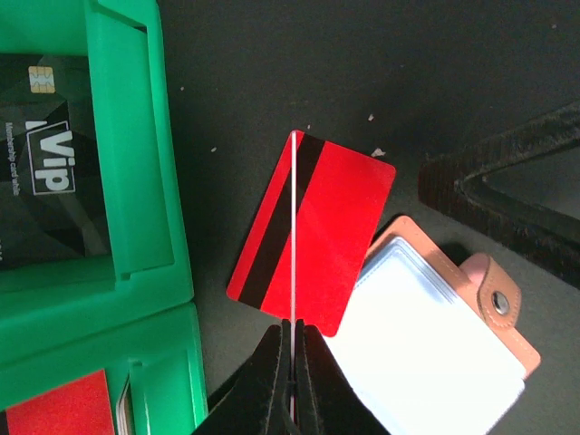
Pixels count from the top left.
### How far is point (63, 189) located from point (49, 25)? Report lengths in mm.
Best guess: 63 mm.

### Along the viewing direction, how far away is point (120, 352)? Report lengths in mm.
It's roughly 110 mm from the lens.

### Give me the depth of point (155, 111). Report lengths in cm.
It's 13.3 cm away.

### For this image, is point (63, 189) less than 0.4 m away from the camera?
Yes

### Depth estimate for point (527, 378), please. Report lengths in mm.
About 183 mm.

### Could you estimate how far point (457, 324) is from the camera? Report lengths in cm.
The depth is 17.0 cm.

